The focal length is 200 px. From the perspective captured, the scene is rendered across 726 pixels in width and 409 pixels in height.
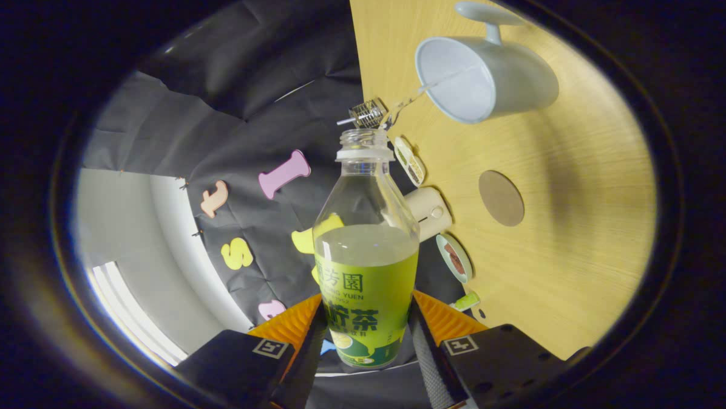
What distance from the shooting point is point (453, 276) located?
73.8 centimetres

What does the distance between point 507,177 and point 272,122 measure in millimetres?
1059

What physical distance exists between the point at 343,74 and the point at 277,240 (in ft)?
3.442

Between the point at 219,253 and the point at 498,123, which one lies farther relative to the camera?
the point at 219,253

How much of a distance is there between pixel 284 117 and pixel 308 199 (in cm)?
51.6

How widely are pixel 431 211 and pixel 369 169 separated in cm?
39.4

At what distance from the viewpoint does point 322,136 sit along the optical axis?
2.804 feet

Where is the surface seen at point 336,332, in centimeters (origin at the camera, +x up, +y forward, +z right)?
(-8.8, 9.3, -1.7)

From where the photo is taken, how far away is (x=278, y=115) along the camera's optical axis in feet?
2.849

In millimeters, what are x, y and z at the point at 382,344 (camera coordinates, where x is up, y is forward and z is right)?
(-95, 87, 11)

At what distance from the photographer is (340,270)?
0.082m

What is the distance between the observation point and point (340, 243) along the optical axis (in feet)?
0.273

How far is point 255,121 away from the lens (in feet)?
2.888

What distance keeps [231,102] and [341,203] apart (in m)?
1.072

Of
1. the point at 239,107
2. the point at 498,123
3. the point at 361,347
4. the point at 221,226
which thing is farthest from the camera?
the point at 221,226

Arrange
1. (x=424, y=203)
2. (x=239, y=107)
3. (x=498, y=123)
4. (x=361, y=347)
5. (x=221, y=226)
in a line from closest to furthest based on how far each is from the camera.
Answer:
(x=361, y=347)
(x=498, y=123)
(x=424, y=203)
(x=239, y=107)
(x=221, y=226)

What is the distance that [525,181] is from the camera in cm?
16.1

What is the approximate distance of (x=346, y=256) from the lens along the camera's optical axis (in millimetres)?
81

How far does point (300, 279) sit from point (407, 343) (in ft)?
2.208

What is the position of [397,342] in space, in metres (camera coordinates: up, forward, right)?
(-0.103, 0.095, 0.022)

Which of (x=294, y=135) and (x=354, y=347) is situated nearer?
(x=354, y=347)

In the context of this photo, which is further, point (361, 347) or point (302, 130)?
point (302, 130)

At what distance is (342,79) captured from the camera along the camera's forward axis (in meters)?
0.804
